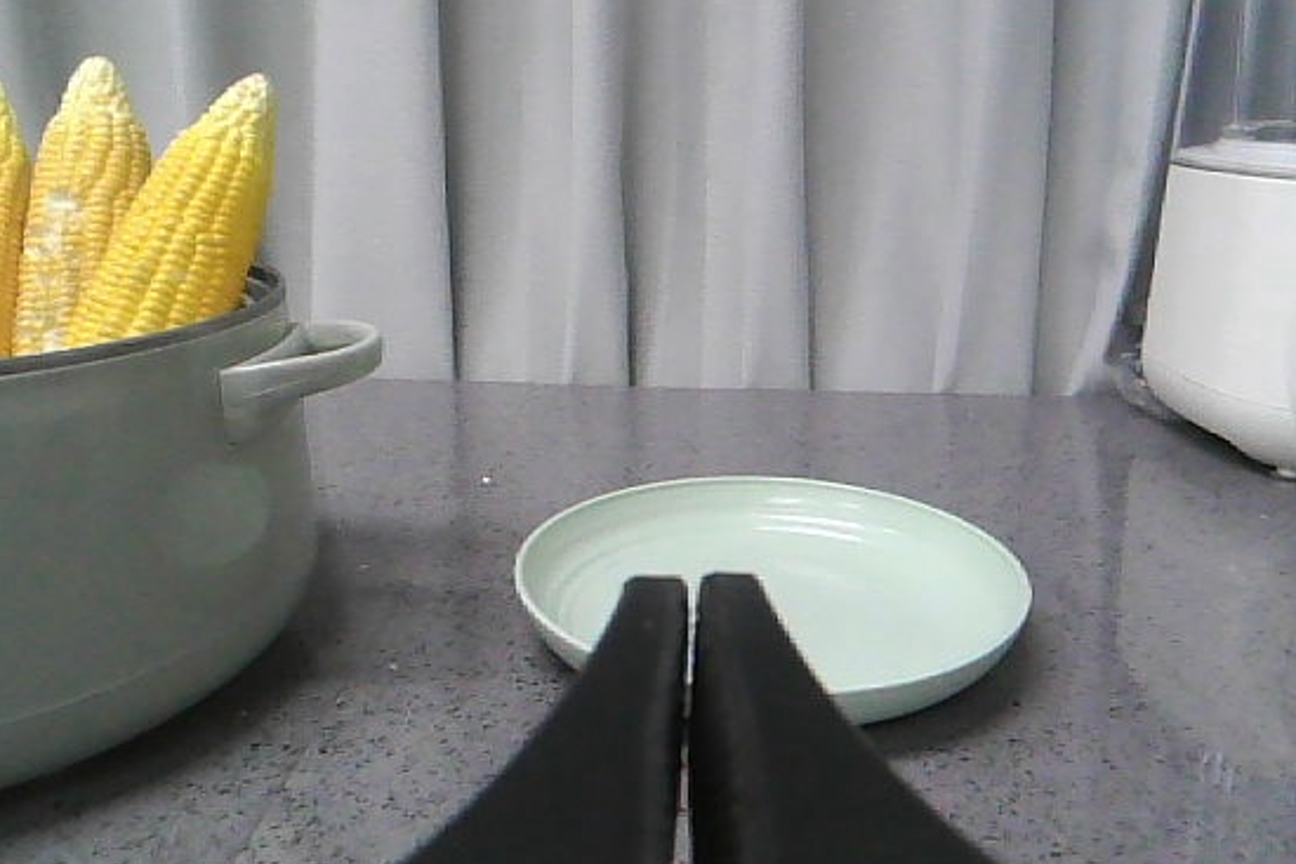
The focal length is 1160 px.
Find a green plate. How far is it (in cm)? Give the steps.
Location: (861, 582)
Endpoints: (526, 540), (1016, 636)
Size in pixels = √((1016 - 526)² + (636 - 540)²) = 499 px
Physical size ≈ 19.6 cm
Distance = focal length × physical size / size in pixels = 1160 × 19.6 / 499 = 45.6 cm
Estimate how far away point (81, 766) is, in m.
0.369
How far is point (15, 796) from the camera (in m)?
0.353
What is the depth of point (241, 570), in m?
0.380
